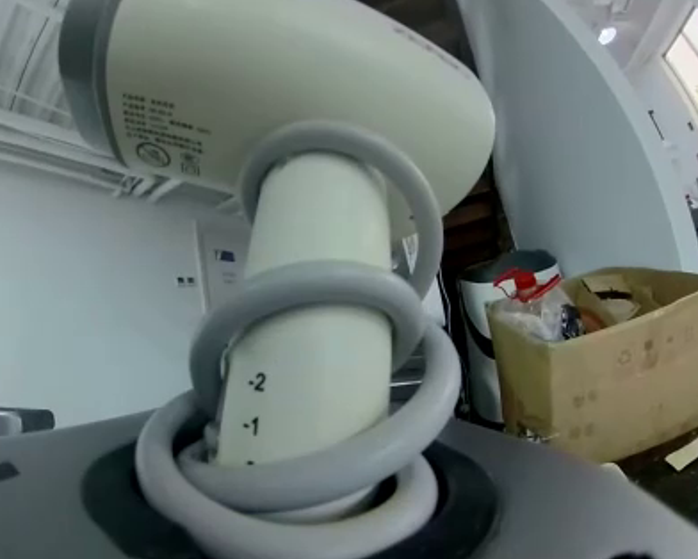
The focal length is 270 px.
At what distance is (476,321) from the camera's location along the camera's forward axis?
55.24 inches

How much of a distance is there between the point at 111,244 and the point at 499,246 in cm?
326.0

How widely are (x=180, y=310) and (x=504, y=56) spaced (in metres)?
2.82

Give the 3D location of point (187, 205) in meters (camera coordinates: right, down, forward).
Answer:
(-1.595, -0.751, 2.318)

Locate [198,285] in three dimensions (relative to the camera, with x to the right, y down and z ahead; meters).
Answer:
(-1.389, 0.065, 2.237)

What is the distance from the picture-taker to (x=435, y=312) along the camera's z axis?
836 millimetres

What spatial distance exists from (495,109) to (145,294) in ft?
9.22

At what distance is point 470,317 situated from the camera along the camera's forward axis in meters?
1.44

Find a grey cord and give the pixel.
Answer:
(307, 510)

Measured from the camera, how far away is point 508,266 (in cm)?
130.4

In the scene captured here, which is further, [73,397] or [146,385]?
[146,385]

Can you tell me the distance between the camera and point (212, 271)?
2445 millimetres

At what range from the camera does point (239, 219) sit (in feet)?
9.91

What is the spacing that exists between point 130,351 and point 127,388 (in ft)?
0.90

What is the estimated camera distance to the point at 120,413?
1.31m

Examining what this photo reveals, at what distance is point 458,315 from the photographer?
1624mm

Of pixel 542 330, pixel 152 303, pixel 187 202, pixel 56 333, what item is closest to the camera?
pixel 542 330
